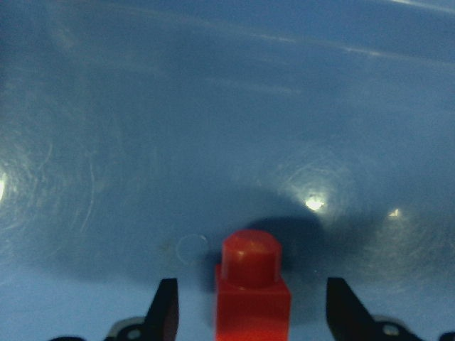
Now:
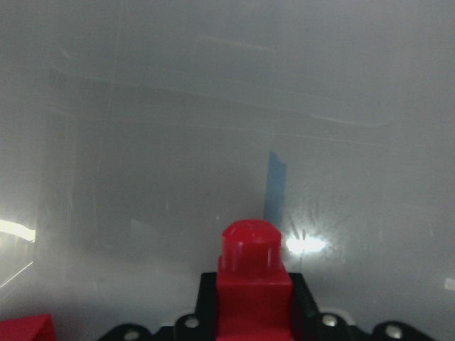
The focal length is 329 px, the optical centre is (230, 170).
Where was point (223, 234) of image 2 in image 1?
moved
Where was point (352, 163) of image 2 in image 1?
out of view
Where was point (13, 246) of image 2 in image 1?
out of view
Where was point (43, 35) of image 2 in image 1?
out of view
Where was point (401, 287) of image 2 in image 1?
out of view
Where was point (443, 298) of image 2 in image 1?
out of view
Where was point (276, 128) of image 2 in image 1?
out of view
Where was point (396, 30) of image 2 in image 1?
out of view
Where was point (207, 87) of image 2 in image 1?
out of view
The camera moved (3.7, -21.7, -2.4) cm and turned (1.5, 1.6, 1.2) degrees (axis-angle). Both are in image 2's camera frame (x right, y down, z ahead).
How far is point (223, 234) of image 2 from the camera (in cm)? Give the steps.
In image 1: it moved, so can't triangulate
Depth ≈ 14.4 cm
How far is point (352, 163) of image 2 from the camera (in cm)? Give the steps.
In image 1: out of view, so can't triangulate
Depth ≈ 17.3 cm
